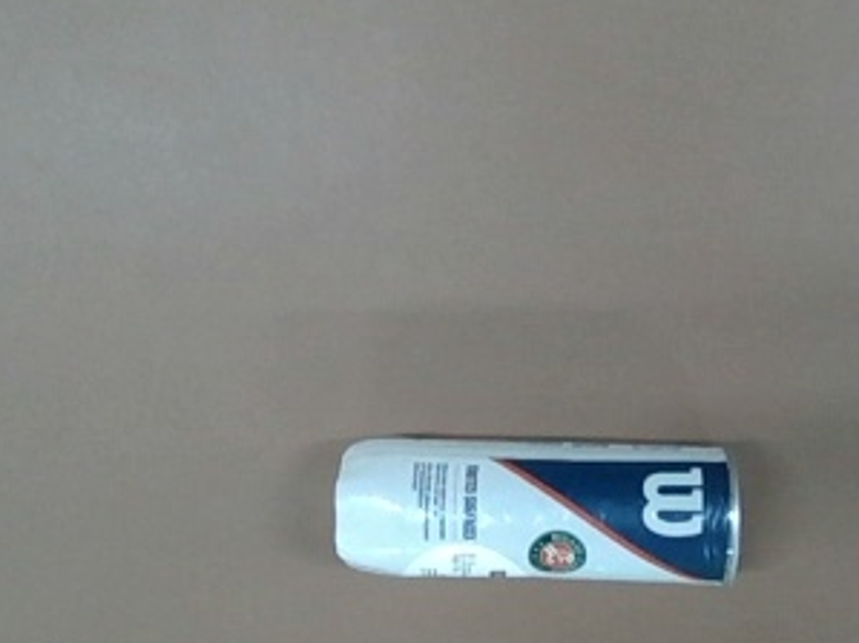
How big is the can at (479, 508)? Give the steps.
Real size ≈ 20.7 cm
Opposite edges: (336, 506), (739, 514)
Size in pixels = sqrt((739 - 336)^2 + (514 - 506)^2) = 403 px
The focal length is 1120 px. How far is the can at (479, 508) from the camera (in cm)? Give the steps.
Depth = focal length * real size / size in pixels = 1120 * 20.7 / 403 = 57.5 cm
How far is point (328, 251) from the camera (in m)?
0.634
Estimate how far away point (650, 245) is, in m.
0.628
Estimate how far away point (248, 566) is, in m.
0.657
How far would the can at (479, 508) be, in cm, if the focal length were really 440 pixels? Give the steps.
Depth = focal length * real size / size in pixels = 440 * 20.7 / 403 = 22.6 cm
